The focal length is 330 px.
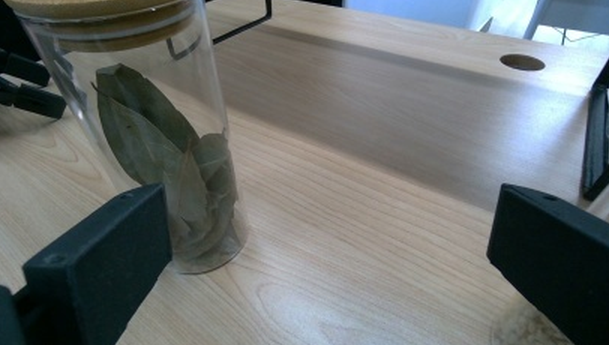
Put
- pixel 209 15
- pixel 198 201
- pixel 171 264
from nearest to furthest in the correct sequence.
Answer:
pixel 198 201 < pixel 171 264 < pixel 209 15

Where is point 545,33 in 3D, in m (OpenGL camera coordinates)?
(1.190, 0.686, -1.626)

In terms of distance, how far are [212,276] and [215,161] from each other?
77mm

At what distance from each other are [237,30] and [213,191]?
41.4 centimetres

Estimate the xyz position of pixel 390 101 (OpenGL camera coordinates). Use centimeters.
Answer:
(9.1, 7.5, -34.5)

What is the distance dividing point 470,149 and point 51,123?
1.329 ft

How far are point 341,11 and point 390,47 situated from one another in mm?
173

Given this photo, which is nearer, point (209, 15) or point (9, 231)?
point (9, 231)

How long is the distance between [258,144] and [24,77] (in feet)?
0.999

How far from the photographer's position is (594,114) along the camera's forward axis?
31.8 cm

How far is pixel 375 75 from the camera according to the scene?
1.274ft

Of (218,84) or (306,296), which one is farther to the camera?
(306,296)

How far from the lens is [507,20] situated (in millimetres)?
2146

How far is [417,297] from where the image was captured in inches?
7.33

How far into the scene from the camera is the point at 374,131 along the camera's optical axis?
30.6cm

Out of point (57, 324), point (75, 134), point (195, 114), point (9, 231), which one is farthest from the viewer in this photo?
point (75, 134)

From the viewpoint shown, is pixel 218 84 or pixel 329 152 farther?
pixel 329 152

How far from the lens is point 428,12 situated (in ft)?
5.385

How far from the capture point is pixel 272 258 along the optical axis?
0.675ft

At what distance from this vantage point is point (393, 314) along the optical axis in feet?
0.587

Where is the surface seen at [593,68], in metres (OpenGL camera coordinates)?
(0.344, 0.124, -0.393)

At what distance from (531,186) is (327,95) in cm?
20.6

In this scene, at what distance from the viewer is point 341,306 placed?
0.182 m
